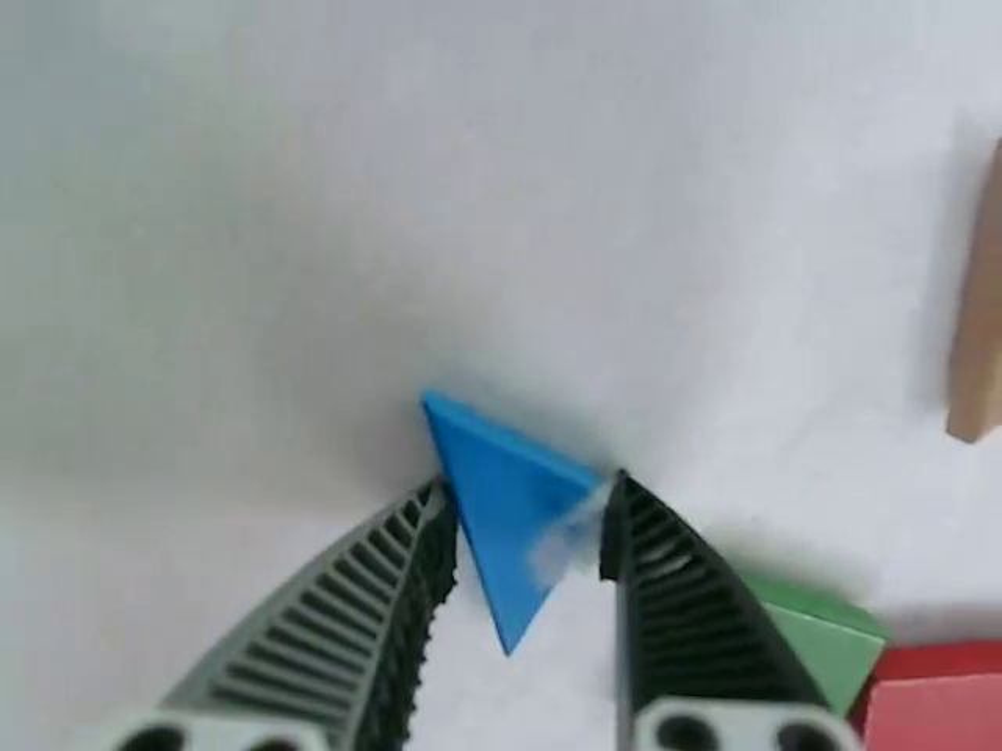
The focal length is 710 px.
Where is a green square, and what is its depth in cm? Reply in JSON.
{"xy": [814, 642], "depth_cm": 12.9}
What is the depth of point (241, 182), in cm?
10.5
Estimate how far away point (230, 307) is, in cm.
11.2
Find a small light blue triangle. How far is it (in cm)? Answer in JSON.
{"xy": [501, 493], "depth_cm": 12.2}
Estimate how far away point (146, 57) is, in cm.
9.8
